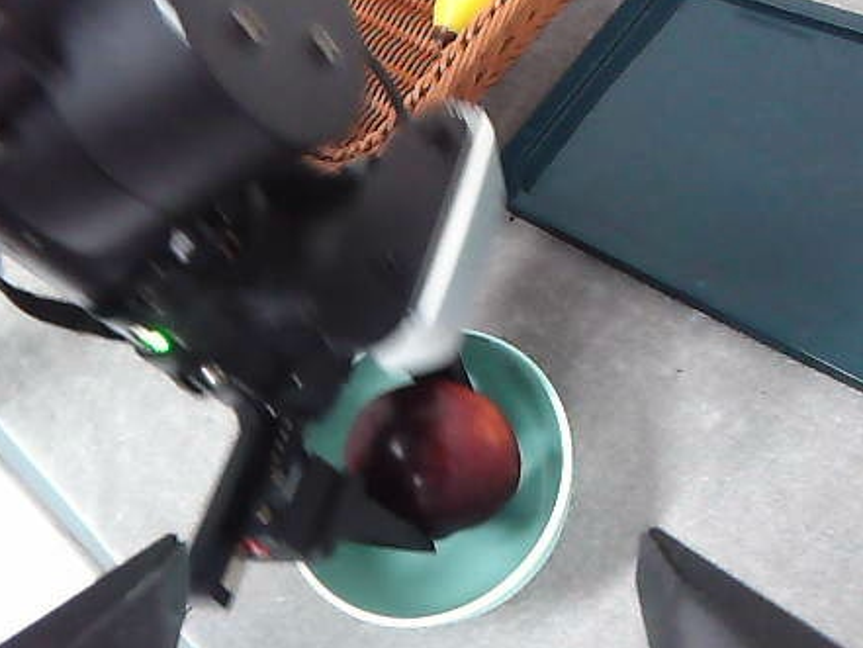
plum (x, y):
(439,451)
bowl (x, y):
(543,480)
